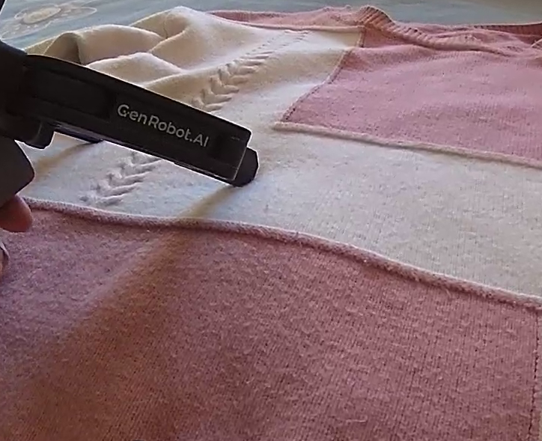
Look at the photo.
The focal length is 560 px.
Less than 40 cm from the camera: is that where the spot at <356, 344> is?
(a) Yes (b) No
a
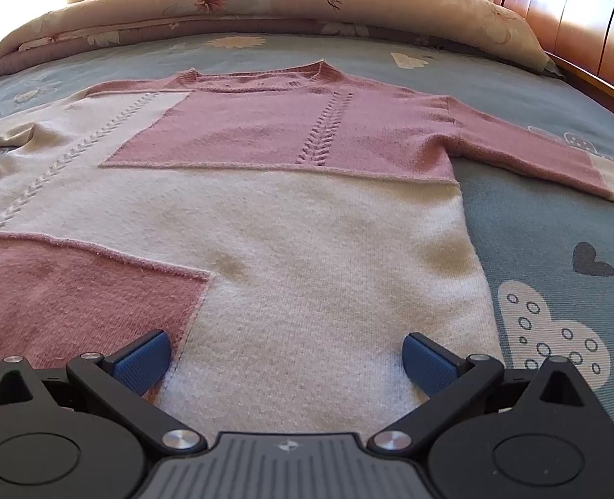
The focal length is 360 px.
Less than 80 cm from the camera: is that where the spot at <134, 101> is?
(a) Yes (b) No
a
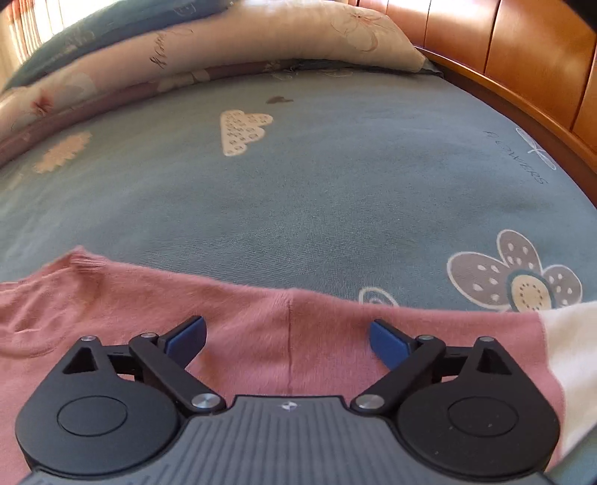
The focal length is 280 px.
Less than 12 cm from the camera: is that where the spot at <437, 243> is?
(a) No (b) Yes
a
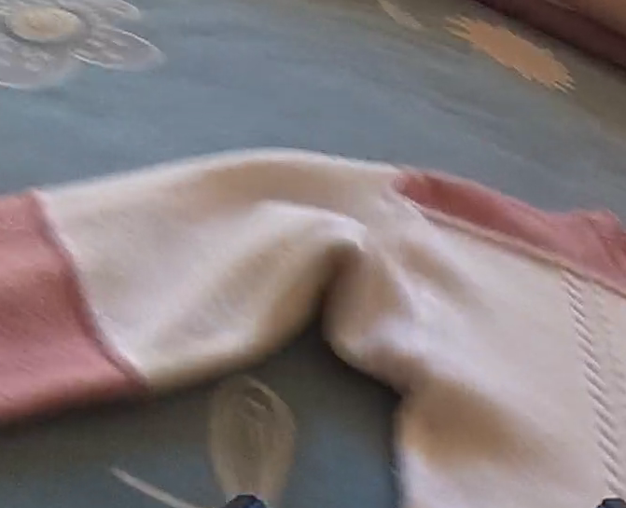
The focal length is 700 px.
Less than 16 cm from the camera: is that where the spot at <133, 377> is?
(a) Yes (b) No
b
